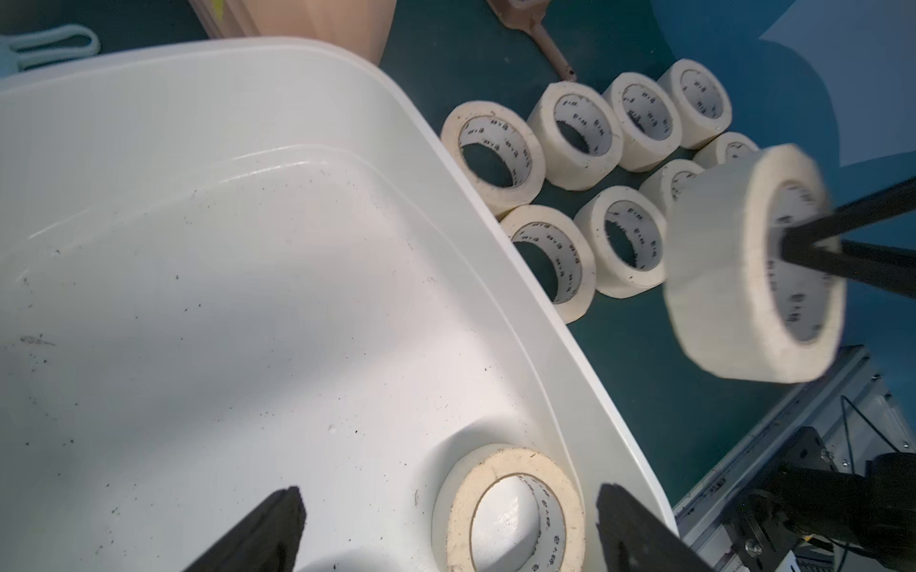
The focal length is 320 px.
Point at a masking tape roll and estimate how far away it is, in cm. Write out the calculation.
Location: (539, 225)
Edge pixels: (525, 205), (590, 304)
Span in the image = √((590 − 525)² + (304 − 205)²) = 118 px
True span ≈ 10.8 cm
Depth = focal length × true span ÷ span in the image = 320 × 10.8 ÷ 118 = 29.3 cm
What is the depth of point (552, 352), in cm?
23.7
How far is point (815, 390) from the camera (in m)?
0.426
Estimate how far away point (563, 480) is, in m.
0.252
